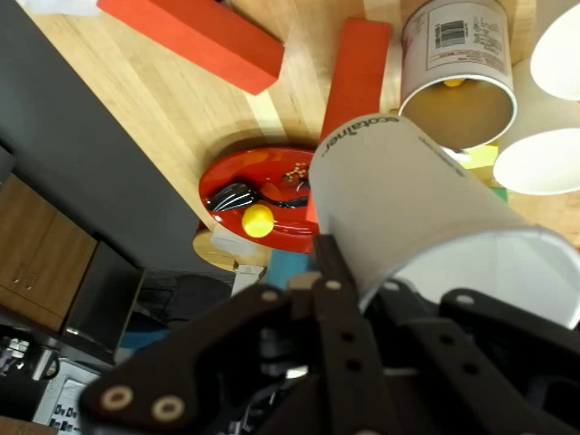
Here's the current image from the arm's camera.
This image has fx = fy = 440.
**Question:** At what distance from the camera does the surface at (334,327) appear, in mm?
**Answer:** 100 millimetres

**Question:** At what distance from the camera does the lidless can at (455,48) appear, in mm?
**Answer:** 299 millimetres

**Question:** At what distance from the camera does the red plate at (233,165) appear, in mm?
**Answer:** 528 millimetres

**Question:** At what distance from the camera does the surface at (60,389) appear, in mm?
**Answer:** 3688 millimetres

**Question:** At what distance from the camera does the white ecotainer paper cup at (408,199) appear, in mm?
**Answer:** 141 millimetres

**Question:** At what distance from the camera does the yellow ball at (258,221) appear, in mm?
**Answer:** 606 millimetres

